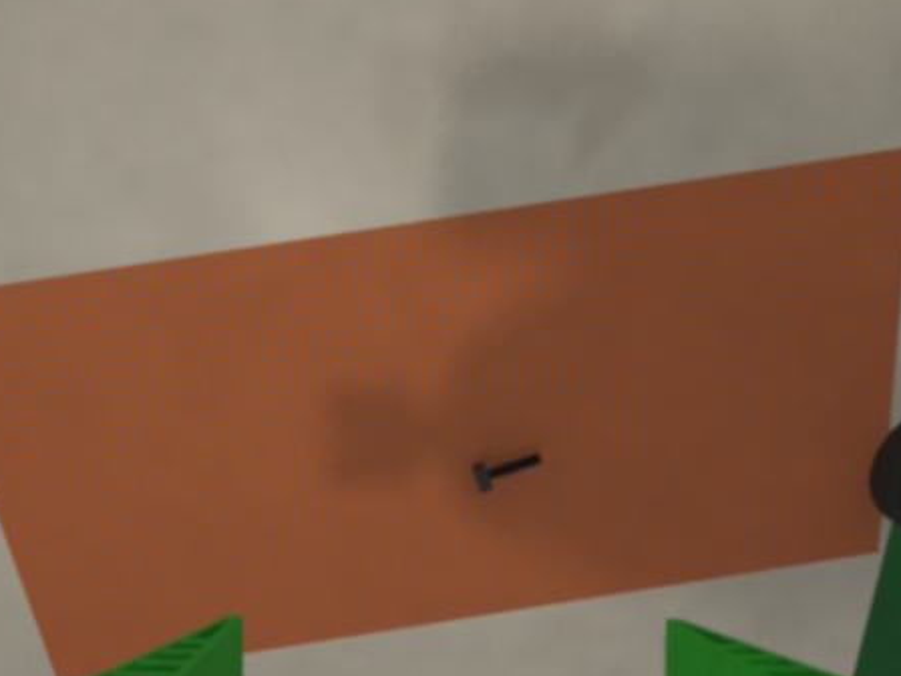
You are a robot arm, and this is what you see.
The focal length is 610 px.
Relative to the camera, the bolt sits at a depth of 15 in.
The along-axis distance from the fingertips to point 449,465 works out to 11 in.
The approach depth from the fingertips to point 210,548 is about 11 in.
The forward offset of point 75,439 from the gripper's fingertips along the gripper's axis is 10 in.
